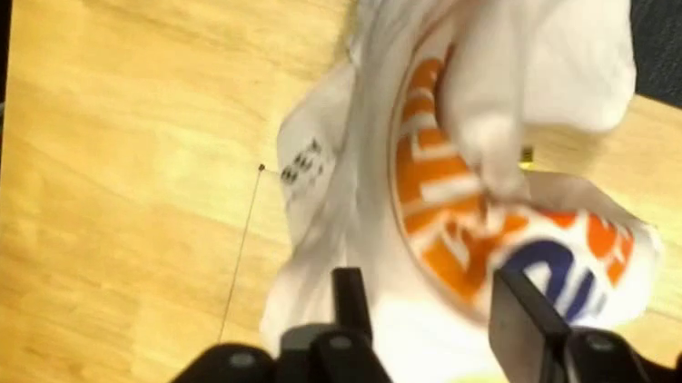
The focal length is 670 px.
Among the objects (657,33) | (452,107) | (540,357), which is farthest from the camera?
(657,33)

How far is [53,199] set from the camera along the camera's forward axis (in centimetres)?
56.8

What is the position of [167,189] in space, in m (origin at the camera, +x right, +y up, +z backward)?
(-0.143, 0.002, -0.541)

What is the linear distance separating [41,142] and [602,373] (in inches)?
20.73

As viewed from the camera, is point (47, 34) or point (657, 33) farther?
point (657, 33)

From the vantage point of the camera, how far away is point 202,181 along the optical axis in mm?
532

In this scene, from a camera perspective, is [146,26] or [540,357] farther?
[146,26]

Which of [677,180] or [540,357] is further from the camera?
[677,180]

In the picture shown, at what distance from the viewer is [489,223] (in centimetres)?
19.1

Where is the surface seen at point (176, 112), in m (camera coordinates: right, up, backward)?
(-0.127, 0.061, -0.511)

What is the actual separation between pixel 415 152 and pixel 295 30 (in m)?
0.290

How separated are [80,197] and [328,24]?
0.265 m

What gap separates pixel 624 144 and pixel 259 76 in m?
0.257

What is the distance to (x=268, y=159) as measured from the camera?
0.512 meters

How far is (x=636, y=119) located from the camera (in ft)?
1.492

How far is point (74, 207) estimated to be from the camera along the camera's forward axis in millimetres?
567

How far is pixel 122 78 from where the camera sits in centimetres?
50.9

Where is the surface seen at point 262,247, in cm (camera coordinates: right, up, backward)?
(-6.5, -4.6, -54.6)

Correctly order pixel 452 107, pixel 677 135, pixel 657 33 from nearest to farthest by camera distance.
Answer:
pixel 452 107 < pixel 677 135 < pixel 657 33

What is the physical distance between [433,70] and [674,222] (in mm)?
336

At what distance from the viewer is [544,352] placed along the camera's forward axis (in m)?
0.136

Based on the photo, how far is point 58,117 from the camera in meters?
0.534

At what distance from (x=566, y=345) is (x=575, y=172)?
14.43 inches
